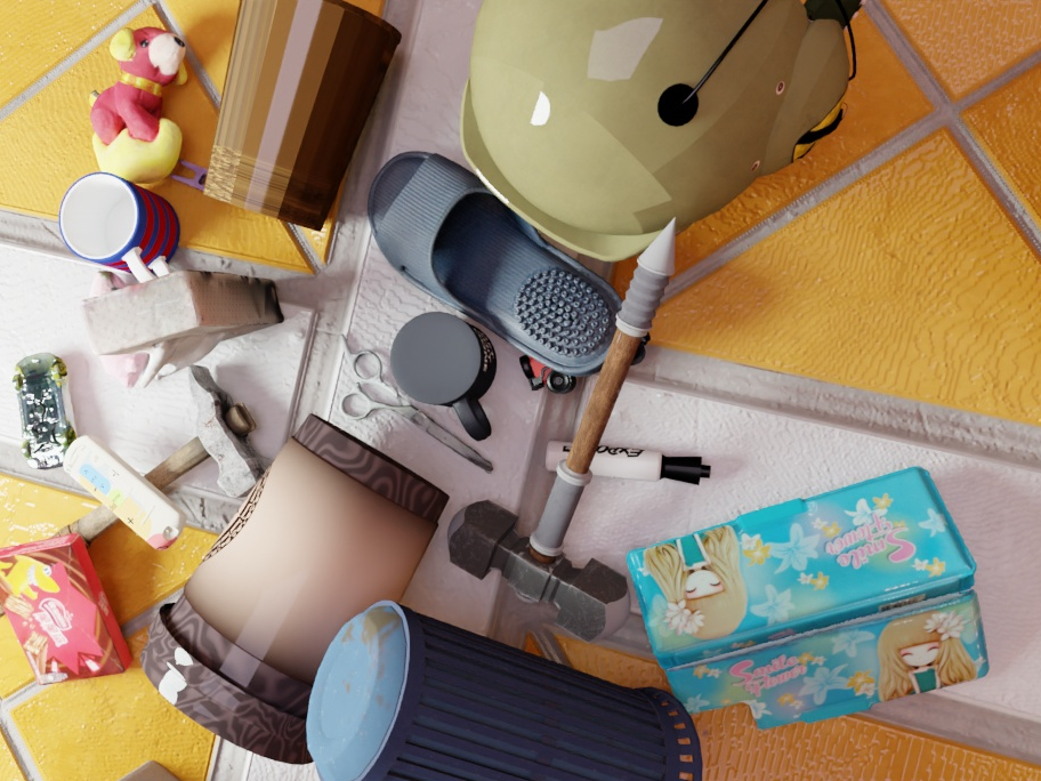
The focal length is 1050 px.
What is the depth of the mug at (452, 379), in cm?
82.9
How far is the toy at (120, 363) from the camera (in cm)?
91.1
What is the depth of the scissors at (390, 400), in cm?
87.0
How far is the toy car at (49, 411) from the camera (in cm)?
94.1
